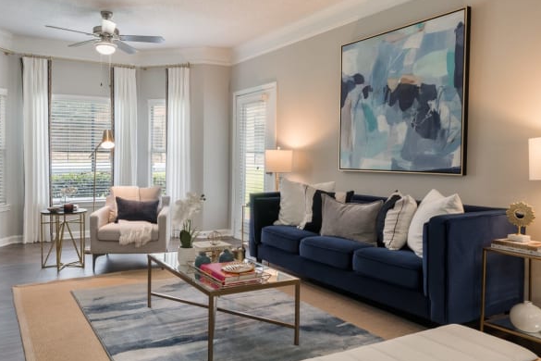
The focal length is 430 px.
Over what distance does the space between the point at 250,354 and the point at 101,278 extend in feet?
7.24

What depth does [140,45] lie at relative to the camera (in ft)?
20.8

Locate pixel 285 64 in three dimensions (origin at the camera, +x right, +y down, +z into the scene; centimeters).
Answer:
(17, -157, 586)

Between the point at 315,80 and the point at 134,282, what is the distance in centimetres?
317

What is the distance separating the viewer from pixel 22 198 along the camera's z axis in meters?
5.82

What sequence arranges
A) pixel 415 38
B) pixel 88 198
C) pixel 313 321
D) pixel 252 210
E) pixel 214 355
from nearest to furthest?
pixel 214 355 < pixel 313 321 < pixel 415 38 < pixel 252 210 < pixel 88 198

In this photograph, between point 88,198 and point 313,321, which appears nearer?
point 313,321

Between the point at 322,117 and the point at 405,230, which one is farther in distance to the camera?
the point at 322,117

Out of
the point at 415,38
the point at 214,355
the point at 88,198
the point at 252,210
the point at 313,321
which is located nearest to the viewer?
the point at 214,355

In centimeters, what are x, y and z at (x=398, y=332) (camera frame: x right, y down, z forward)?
(88, 109, 338)

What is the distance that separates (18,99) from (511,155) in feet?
19.4

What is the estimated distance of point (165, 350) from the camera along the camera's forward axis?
111 inches

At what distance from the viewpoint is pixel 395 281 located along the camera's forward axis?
347cm

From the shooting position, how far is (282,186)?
16.9 feet

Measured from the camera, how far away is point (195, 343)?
9.64 ft

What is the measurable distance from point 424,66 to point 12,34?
17.3 feet

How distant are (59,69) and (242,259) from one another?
15.1ft

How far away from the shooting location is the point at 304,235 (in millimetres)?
4478

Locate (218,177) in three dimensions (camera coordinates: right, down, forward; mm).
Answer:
(-867, -56, 6957)

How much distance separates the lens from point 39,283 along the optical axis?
4.02 metres

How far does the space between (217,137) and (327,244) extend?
135 inches

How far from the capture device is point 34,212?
5793mm

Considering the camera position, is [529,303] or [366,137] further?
[366,137]
